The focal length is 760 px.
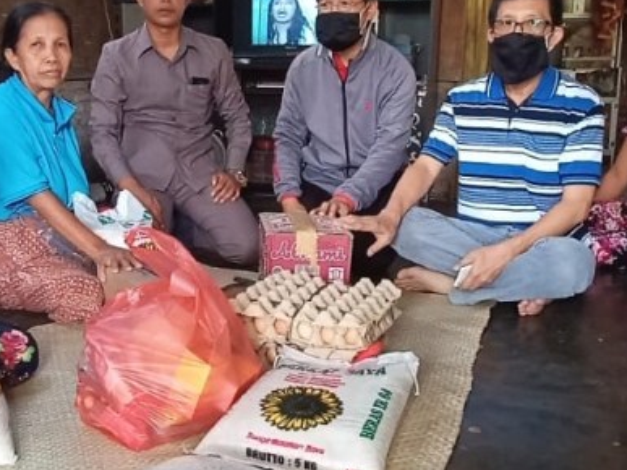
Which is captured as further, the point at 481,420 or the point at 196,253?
the point at 196,253

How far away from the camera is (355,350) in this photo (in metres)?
1.97

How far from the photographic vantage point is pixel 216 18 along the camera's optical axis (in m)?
5.98

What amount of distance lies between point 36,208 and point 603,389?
1793 mm

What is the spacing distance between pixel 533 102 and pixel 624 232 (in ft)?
3.28

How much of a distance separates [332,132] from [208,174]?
63 cm

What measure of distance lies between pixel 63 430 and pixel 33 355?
1.00ft

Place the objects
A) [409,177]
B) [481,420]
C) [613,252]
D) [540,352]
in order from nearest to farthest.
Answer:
[481,420]
[540,352]
[409,177]
[613,252]

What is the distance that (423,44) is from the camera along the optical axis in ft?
18.7

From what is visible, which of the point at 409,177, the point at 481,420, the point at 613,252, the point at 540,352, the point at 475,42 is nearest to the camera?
the point at 481,420

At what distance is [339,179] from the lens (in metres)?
3.18

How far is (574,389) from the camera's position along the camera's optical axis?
7.14ft

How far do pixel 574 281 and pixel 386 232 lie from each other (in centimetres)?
64

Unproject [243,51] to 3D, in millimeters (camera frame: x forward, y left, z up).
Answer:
(5834, 538, 1410)

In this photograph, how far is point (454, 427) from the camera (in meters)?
1.88

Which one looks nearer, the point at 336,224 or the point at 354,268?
the point at 336,224

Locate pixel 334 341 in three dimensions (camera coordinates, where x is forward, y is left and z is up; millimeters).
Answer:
(1965, -50, -269)

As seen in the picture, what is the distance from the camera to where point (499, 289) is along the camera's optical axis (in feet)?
9.10

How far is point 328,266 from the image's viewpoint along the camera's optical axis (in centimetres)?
245

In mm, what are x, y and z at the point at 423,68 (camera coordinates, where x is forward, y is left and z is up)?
(5666, -777, 1196)

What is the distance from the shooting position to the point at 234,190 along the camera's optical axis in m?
3.37

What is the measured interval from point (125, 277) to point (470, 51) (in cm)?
392

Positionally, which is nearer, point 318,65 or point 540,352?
point 540,352
